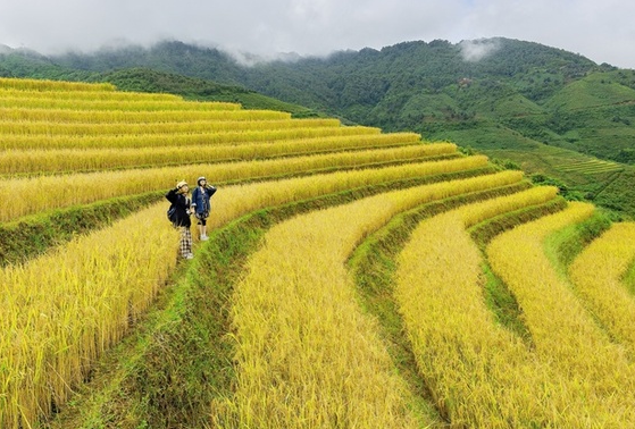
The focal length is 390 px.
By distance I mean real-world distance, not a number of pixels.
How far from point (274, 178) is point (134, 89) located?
31.9 metres

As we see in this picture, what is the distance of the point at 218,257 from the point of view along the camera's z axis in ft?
23.5

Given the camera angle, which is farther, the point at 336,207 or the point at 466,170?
the point at 466,170

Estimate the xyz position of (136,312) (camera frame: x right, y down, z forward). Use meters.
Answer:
(-2.00, 1.09, 4.32)

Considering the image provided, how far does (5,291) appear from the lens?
11.8 feet

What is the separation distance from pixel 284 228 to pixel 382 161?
1106cm

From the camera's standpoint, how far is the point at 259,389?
11.2 feet

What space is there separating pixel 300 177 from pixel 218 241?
7.70 metres

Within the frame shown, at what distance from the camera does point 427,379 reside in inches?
191

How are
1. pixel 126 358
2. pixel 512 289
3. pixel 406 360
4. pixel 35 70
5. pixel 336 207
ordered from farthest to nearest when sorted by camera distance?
1. pixel 35 70
2. pixel 336 207
3. pixel 512 289
4. pixel 406 360
5. pixel 126 358

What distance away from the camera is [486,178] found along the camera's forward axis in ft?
61.8

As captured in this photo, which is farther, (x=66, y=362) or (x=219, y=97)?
(x=219, y=97)

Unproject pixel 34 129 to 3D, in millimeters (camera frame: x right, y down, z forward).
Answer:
(-10605, -3177, 14584)

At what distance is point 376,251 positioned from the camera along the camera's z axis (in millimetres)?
9554

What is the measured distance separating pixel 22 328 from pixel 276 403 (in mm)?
2021

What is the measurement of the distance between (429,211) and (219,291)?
32.4ft

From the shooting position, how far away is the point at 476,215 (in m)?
14.1

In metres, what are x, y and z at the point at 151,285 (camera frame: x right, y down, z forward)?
(-2.02, 0.86, 4.76)

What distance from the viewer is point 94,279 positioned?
415cm

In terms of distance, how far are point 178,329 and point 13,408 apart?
5.83 ft

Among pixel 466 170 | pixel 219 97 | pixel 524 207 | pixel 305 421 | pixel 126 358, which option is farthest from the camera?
pixel 219 97

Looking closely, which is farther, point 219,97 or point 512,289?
point 219,97

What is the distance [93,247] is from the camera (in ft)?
16.6
